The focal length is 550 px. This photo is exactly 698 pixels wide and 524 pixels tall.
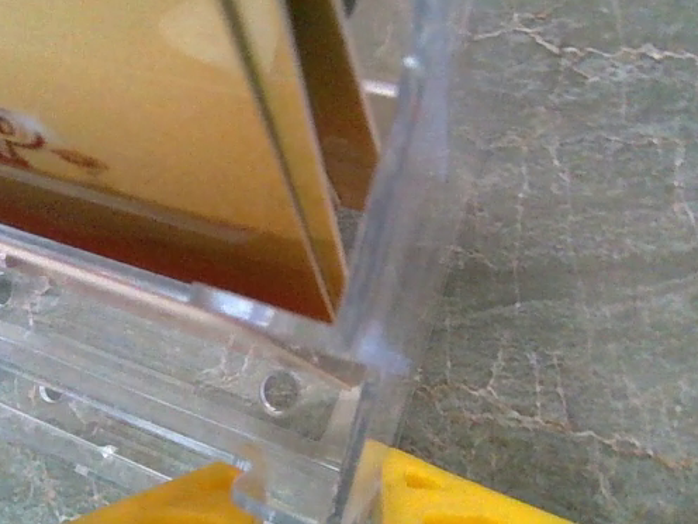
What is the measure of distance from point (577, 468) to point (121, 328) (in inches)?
4.03

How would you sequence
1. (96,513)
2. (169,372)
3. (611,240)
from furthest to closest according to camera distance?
(169,372) → (611,240) → (96,513)

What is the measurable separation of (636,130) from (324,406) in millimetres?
79

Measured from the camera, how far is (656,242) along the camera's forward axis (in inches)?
3.99

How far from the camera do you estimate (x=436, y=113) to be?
0.111 metres

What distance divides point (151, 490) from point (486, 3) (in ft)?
0.344

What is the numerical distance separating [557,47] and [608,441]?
74mm

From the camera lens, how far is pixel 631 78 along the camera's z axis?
104 mm

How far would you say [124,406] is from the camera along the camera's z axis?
12.7 cm

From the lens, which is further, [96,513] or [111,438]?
[111,438]

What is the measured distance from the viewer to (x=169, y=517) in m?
0.069

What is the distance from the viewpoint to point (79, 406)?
0.130 meters

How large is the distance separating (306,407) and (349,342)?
1.7 centimetres

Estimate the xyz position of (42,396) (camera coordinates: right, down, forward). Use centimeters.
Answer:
(-7.6, 3.3, 13.2)

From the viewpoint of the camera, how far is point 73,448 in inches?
5.06

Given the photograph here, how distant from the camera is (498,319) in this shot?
0.107 m

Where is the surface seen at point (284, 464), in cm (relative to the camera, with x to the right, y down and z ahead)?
(-1.4, 4.3, 11.4)

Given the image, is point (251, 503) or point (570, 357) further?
point (570, 357)

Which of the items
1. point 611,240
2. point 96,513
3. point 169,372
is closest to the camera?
point 96,513

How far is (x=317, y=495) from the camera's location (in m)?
0.112

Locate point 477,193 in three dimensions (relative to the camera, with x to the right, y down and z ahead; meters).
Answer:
(0.025, -0.013, 0.109)

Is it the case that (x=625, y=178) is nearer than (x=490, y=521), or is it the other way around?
(x=490, y=521)

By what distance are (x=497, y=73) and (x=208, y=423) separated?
95 mm
